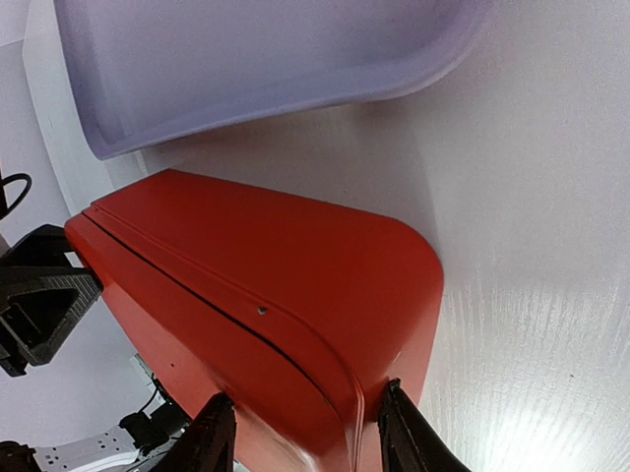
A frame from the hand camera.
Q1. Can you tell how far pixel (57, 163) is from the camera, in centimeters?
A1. The depth is 44.3 centimeters.

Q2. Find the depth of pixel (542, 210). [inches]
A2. I'd say 2.8 inches.

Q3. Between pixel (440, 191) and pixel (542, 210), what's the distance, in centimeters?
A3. My estimate is 2.9 centimeters.

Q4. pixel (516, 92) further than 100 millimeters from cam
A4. nope

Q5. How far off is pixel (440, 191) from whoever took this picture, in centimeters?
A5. Somewhere near 8.7 centimeters.

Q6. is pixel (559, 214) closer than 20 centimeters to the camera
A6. yep

